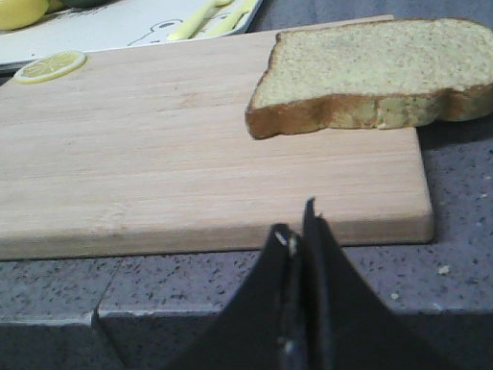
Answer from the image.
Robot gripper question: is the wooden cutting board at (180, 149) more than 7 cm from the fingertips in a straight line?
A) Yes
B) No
A)
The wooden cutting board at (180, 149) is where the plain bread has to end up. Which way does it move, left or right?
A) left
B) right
A)
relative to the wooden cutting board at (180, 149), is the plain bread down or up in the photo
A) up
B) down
A)
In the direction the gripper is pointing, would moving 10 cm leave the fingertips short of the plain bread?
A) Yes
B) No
A)
